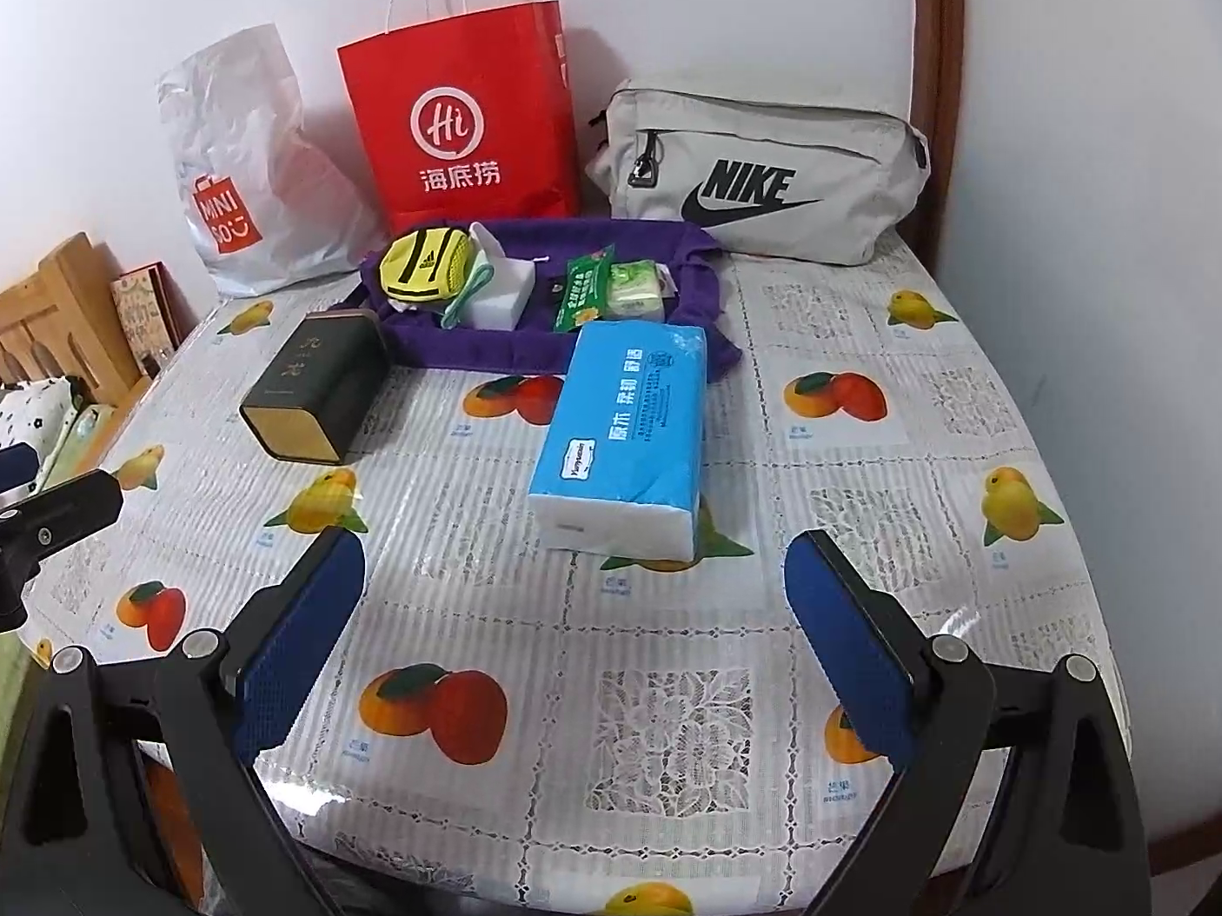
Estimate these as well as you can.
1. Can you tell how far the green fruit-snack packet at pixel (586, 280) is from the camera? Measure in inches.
It's about 19.7 inches away.
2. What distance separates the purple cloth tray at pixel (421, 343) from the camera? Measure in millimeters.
439 millimeters.
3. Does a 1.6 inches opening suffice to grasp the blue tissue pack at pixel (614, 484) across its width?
No
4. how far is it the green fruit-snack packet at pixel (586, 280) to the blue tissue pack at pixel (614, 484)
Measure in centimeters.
Close to 27.2 centimeters.
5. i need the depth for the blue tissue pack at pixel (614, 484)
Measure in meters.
I'd estimate 0.273 meters.
